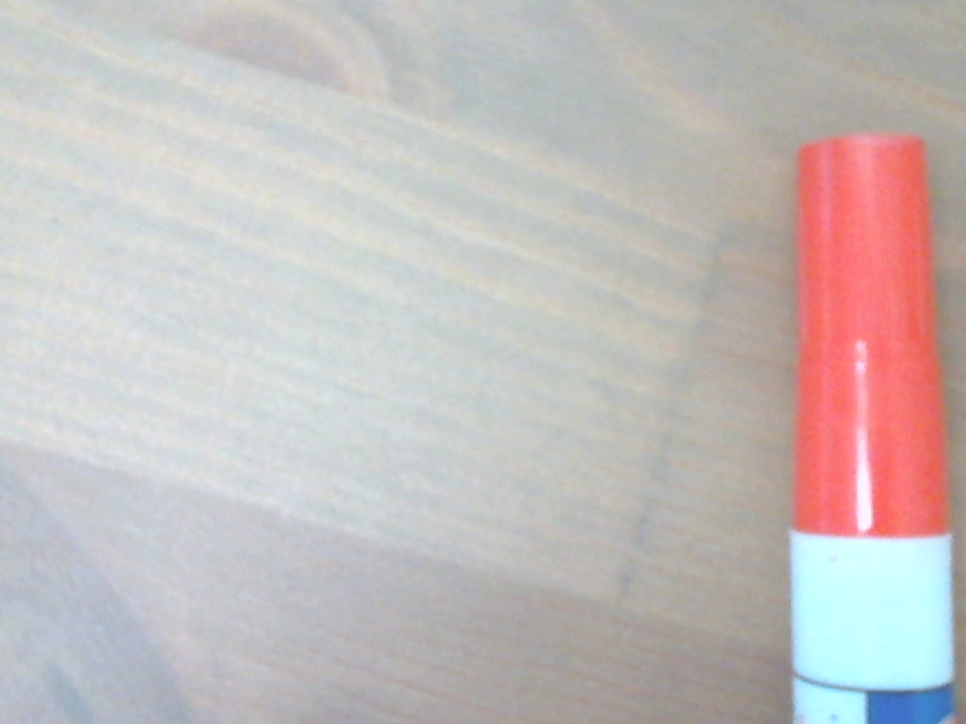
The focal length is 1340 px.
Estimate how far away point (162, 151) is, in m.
0.148
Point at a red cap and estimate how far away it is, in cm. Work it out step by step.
Position in the image: (869, 446)
Opposite edges: (871, 136), (871, 534)
Apparent size = 534 − 136 = 398 px
Physical size ≈ 4.0 cm
Distance from the camera = focal length × physical size ÷ apparent size = 1340 × 4.0 ÷ 398 = 13.5 cm
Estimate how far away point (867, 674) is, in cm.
13.3
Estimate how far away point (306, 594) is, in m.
0.148
